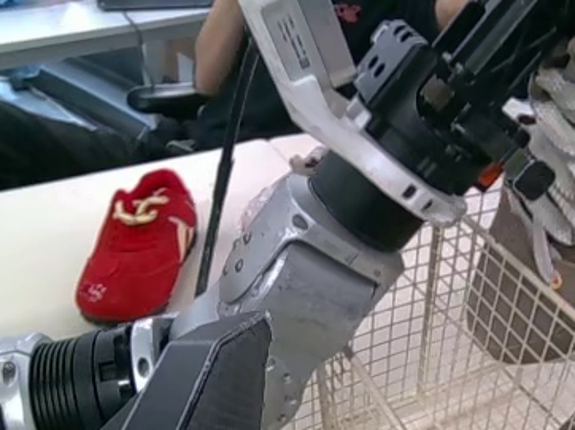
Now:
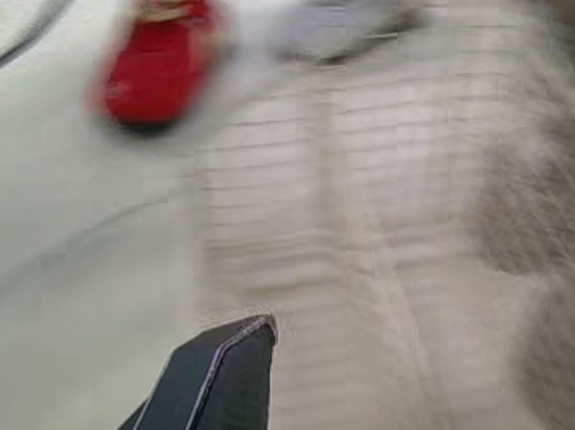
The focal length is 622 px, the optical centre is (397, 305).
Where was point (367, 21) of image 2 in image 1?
hidden
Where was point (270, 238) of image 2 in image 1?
hidden
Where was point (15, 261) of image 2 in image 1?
out of view
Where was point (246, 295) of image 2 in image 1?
out of view
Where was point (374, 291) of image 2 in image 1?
out of view
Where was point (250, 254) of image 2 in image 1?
out of view
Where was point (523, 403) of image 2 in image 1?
out of view
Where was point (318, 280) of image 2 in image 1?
out of view
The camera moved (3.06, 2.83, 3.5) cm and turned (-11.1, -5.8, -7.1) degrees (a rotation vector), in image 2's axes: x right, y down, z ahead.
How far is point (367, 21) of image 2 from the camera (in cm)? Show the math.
In image 1: hidden, so can't triangulate
Estimated depth ≈ 51.1 cm
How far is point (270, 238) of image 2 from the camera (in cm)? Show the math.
In image 1: hidden, so can't triangulate
Estimated depth ≈ 40.1 cm
